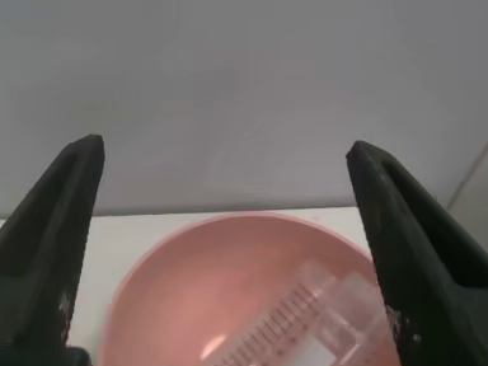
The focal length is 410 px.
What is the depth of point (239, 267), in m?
0.248
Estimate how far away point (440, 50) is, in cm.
23.6
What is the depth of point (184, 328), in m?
0.238
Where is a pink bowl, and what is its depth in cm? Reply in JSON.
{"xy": [211, 275], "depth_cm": 24.5}
